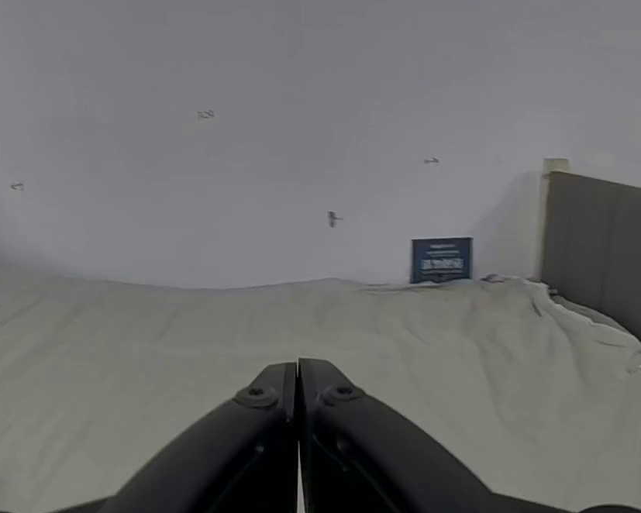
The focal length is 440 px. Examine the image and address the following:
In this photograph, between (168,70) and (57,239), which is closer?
(168,70)

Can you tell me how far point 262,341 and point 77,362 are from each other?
1.173 ft

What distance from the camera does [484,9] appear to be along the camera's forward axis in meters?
1.039

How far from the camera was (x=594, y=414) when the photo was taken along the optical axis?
551mm

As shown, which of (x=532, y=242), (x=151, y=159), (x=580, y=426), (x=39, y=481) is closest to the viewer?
(x=39, y=481)

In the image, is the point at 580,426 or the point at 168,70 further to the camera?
the point at 168,70

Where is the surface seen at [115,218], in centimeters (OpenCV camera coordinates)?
(-59.6, -9.5, 118.8)

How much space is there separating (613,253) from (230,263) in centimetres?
95.9

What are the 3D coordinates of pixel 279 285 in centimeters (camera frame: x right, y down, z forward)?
(-11.1, 8.1, 120.2)

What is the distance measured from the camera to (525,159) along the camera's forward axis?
3.804 feet

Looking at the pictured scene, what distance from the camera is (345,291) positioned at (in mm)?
1135

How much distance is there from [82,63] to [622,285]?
57.29 inches

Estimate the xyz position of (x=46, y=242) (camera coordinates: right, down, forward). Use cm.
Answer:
(-85.4, -1.1, 120.9)

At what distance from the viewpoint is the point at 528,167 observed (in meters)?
1.166

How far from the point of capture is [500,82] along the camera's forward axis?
109.8cm

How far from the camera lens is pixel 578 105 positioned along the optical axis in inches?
43.95

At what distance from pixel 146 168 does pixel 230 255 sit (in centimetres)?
34.0

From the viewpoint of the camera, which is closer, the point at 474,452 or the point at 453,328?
the point at 474,452

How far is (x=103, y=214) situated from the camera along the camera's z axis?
3.887ft

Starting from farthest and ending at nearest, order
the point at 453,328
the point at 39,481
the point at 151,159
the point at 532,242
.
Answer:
the point at 532,242 > the point at 151,159 > the point at 453,328 > the point at 39,481

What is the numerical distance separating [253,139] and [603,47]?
3.623ft

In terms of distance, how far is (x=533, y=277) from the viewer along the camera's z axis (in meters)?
1.207

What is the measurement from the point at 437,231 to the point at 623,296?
1.859 ft
